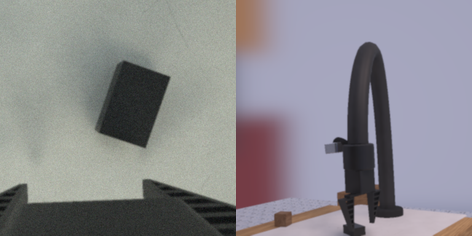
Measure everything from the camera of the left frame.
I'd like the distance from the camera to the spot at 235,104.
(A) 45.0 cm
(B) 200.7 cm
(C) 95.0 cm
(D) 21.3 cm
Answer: (D) 21.3 cm
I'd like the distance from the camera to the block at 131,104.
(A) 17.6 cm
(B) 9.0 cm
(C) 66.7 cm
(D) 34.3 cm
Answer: (A) 17.6 cm
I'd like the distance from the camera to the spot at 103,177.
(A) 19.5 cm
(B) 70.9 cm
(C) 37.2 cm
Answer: (A) 19.5 cm
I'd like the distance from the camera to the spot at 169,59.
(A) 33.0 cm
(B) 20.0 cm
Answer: (B) 20.0 cm
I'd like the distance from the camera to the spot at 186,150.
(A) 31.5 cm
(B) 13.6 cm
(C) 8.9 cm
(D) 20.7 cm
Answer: (D) 20.7 cm
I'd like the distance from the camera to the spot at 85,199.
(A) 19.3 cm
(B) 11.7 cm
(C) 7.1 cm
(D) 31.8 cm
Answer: (A) 19.3 cm
